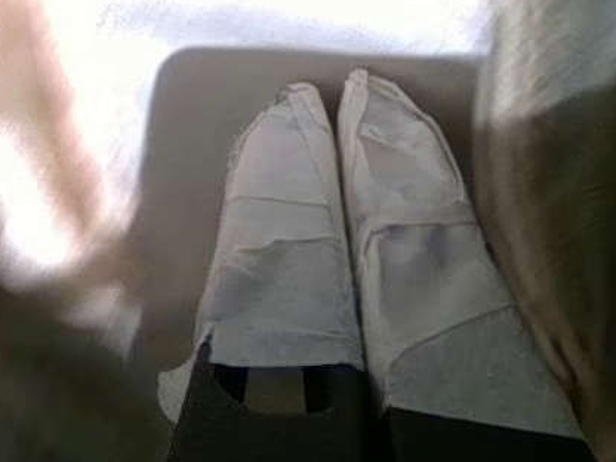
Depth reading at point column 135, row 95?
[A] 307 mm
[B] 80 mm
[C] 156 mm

C

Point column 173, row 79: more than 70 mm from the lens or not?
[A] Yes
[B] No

A

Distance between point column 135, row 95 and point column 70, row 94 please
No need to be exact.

11 mm.

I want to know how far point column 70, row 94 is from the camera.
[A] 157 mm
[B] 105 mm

A

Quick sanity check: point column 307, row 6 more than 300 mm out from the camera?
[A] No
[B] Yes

A

